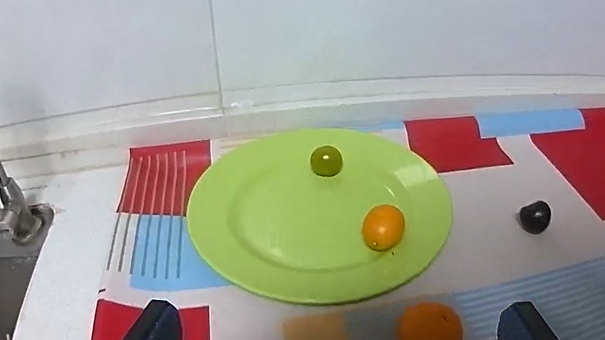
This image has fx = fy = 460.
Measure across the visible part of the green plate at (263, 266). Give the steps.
Actual span ≈ 21.9 cm
Edge pixels: (185, 217), (452, 217)
Apparent span = 452 - 185 = 267 px
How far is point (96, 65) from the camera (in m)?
0.403
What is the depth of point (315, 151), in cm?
42.7
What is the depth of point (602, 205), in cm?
40.9
